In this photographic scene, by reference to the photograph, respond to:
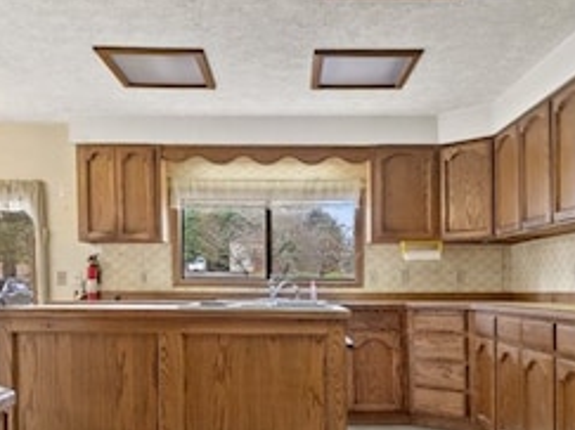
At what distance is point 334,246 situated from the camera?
537 centimetres

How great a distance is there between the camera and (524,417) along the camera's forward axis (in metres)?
3.40

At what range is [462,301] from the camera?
16.5ft

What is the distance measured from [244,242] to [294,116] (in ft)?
3.63

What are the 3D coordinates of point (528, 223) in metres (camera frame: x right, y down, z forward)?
(1.55, 0.07, 4.04)

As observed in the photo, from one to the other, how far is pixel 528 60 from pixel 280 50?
1487 millimetres

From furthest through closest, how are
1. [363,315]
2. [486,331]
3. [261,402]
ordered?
1. [363,315]
2. [486,331]
3. [261,402]

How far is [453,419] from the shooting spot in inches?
173

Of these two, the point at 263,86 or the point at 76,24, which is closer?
the point at 76,24

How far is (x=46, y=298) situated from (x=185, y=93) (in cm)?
212

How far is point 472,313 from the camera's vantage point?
4383 mm

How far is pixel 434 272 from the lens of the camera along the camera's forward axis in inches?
205

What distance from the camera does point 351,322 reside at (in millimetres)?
4813

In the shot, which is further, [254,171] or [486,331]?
[254,171]

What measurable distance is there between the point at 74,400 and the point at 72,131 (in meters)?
2.66

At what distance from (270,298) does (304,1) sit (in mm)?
2158

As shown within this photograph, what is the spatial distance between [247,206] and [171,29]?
210 centimetres

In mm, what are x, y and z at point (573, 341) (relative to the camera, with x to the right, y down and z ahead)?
(1334, 595, 2851)

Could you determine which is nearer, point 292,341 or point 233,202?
point 292,341

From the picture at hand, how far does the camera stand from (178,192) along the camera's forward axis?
5.28 meters

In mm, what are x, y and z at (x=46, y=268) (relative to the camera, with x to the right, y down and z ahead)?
(-1947, 463, 5263)

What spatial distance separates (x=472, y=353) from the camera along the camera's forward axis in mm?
4362

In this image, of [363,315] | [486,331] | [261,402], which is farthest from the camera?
[363,315]
